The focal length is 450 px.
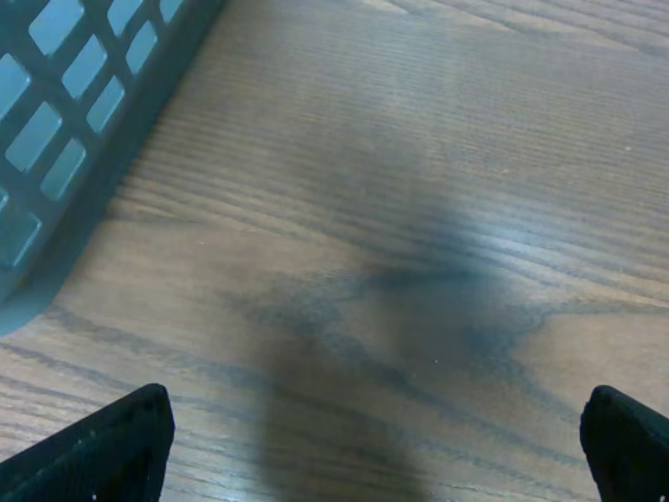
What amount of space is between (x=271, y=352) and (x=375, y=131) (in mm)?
139

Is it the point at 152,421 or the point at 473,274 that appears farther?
the point at 473,274

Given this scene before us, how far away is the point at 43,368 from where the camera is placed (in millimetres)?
222

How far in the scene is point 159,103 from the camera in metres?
0.271

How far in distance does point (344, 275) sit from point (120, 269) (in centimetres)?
11.4

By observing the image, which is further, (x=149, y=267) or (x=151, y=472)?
(x=149, y=267)

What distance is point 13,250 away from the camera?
190 mm

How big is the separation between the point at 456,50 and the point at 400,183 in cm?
10.9

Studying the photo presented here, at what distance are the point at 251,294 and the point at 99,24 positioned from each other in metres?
0.131

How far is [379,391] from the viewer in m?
0.211

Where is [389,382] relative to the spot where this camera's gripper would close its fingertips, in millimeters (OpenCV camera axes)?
(19, 28, 117)

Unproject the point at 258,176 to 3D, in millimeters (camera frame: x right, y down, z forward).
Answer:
(-42, -41, 257)

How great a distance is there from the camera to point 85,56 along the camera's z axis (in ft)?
0.624

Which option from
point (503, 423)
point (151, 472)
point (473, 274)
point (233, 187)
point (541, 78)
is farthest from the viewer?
point (541, 78)

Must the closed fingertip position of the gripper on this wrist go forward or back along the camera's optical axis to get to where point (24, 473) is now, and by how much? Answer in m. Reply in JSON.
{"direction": "back", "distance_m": 0.030}

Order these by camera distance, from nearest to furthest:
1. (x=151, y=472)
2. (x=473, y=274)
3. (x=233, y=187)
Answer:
(x=151, y=472)
(x=473, y=274)
(x=233, y=187)

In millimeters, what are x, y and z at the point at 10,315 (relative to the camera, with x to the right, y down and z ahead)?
(-148, 30, 219)

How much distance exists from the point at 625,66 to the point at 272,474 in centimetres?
32.1

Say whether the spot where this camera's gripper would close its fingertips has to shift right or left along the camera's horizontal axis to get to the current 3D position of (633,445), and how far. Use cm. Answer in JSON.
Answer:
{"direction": "right", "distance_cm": 4.3}

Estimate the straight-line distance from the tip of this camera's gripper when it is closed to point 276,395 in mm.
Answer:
126

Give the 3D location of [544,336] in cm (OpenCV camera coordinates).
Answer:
(10.4, 4.3, 21.6)

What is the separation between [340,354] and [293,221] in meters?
0.076

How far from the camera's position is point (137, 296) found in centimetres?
23.3

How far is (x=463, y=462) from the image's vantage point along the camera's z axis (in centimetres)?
19.7

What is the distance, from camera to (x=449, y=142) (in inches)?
10.30

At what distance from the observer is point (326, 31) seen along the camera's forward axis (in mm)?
299

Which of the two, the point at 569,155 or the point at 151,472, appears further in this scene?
the point at 569,155
